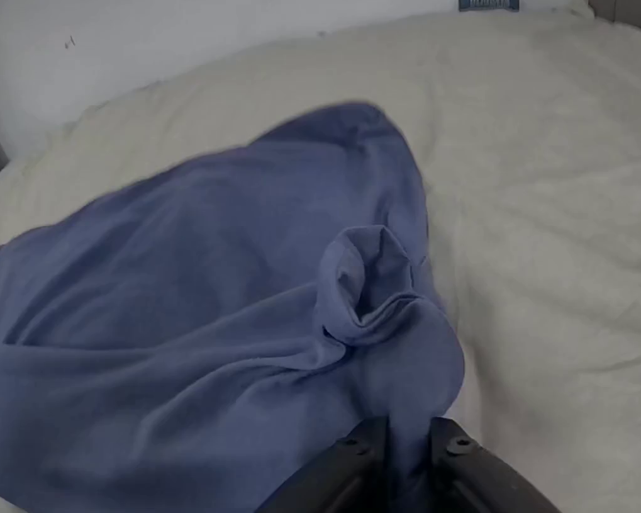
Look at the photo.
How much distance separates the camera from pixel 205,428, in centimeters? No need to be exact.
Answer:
Depth: 17cm.
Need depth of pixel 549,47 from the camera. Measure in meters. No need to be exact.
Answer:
Roughly 0.42m.
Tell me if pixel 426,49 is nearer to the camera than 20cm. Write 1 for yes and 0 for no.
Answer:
0
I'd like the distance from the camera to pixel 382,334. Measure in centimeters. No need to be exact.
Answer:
Estimated at 15cm.
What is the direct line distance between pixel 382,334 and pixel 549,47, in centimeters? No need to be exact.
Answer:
Just about 56cm.
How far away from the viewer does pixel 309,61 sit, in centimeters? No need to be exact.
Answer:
Pixel 309,61 sits about 59cm away.
